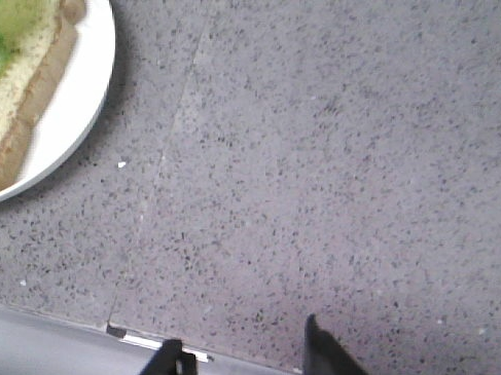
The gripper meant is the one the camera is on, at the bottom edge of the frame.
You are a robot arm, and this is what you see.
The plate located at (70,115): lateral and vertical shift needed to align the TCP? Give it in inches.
Lining up the fingers on the plate means moving them 3.7 in left and 1.4 in up.

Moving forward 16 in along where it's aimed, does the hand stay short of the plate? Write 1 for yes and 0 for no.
0

